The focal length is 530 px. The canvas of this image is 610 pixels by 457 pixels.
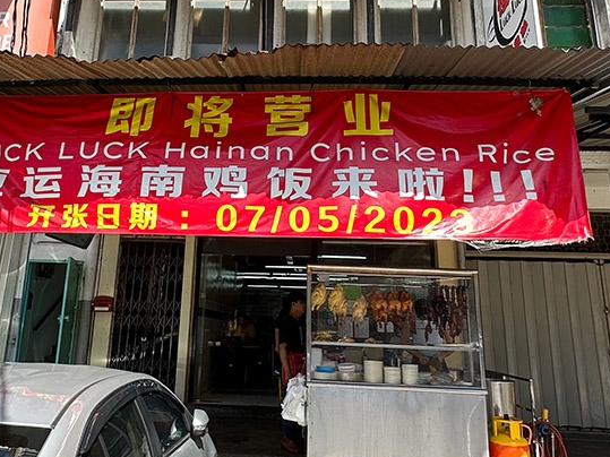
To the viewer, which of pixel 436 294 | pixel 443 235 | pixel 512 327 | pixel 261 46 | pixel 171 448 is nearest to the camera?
pixel 171 448

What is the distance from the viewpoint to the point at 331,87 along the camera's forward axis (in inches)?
216

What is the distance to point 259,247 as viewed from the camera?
8607mm

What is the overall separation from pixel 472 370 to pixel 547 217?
5.52 feet

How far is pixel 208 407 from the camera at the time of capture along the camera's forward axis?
8159 millimetres

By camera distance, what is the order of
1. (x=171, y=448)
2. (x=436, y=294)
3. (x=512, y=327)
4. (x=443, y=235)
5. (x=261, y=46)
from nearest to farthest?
1. (x=171, y=448)
2. (x=443, y=235)
3. (x=436, y=294)
4. (x=261, y=46)
5. (x=512, y=327)

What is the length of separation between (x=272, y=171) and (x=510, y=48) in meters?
2.34

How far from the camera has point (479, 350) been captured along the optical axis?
554 centimetres

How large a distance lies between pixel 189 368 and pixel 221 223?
12.4ft

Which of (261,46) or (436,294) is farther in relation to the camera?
(261,46)

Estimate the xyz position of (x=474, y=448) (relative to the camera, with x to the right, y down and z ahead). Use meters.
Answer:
(1.58, 2.04, 5.39)

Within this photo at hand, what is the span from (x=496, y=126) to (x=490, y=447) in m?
3.10

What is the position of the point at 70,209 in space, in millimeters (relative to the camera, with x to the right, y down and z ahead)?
(-2291, -190, 5033)

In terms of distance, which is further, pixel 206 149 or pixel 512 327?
pixel 512 327

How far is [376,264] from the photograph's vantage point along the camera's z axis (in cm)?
844

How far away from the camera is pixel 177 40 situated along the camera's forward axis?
7.60 metres

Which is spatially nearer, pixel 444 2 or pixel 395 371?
pixel 395 371

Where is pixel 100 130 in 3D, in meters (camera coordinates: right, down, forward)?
(-2.09, -1.00, 5.19)

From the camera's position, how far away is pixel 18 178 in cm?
512

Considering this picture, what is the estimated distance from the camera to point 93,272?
7882 mm

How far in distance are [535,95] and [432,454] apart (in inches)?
141

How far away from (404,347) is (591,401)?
5398 millimetres

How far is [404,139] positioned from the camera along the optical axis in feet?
16.9
